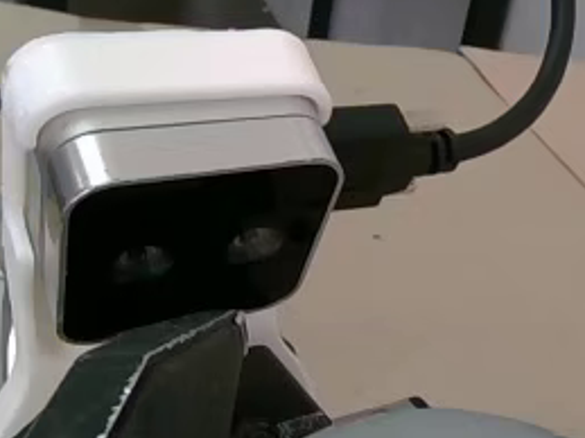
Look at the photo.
For this image, determine the depth of the point at column 208, row 57. -> approximately 13.7 cm
Please report the distance between the lens and the point at column 283, row 34. -> approximately 14.5 cm
Camera distance of the point at column 91, row 366? -> approximately 7.8 cm
Depth to the point at column 251, row 161, please. -> approximately 13.1 cm
